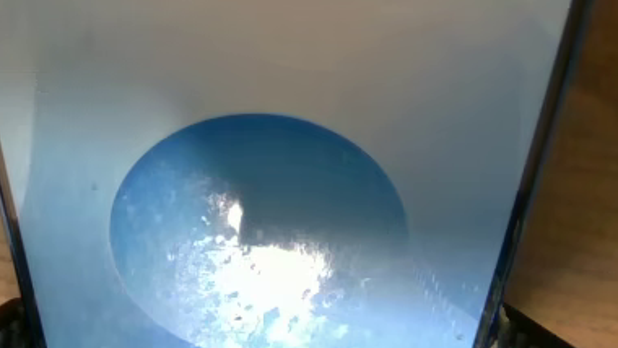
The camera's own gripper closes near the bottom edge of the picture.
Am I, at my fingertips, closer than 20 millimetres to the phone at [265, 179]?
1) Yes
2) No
2)
